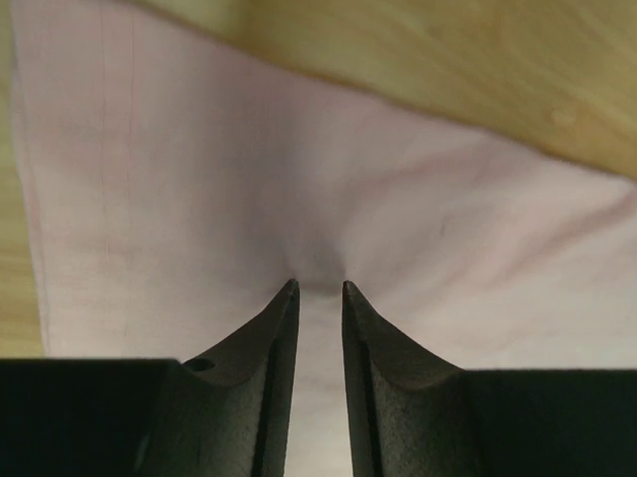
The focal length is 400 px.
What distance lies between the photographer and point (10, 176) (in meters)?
0.112

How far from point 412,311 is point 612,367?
0.522ft

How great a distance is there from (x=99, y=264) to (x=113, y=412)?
0.116 metres

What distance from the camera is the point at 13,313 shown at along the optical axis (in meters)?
0.136

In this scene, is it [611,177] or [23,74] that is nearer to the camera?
[23,74]

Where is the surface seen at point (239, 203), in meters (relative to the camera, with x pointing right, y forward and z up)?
(-0.026, 0.130, 0.011)

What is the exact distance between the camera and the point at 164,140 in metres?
0.115

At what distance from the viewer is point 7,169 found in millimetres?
111

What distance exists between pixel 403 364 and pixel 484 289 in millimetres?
113

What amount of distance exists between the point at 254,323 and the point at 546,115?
0.117 meters

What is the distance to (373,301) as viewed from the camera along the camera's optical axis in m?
0.165

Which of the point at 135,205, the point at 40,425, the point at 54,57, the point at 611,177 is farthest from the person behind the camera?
the point at 611,177

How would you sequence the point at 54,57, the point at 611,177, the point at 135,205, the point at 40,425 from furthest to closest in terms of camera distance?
the point at 611,177 → the point at 135,205 → the point at 54,57 → the point at 40,425

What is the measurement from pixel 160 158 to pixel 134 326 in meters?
0.068

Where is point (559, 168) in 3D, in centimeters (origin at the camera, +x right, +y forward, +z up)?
(9.0, 14.6, 2.6)

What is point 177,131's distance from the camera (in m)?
0.114

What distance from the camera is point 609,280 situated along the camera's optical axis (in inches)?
7.32

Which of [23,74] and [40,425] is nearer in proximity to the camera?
[40,425]

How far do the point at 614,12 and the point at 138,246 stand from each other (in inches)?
6.52

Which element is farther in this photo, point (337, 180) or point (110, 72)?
point (337, 180)

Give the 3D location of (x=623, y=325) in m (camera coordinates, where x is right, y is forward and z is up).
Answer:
(0.163, 0.207, -0.046)

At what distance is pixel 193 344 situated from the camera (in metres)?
0.159

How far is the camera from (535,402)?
0.102 feet
